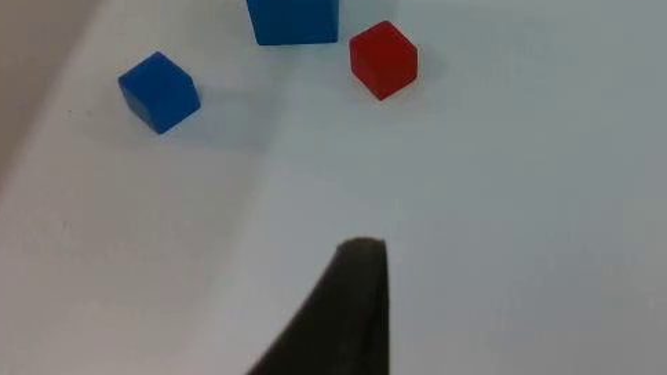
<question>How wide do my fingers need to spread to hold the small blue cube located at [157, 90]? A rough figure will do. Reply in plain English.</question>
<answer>The small blue cube located at [157, 90] is approximately 0.04 meters in width.</answer>
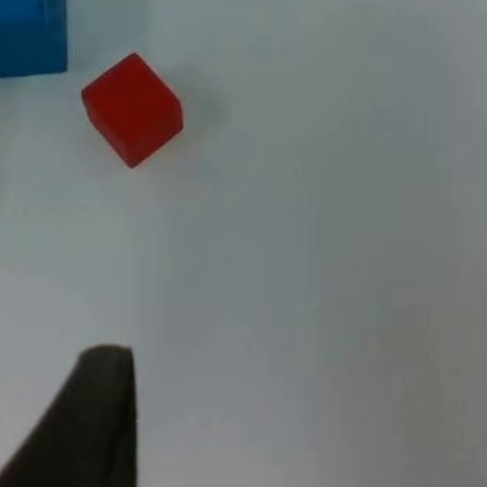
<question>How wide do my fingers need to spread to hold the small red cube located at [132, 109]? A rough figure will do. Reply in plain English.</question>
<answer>The small red cube located at [132, 109] is approximately 0.03 meters in width.</answer>
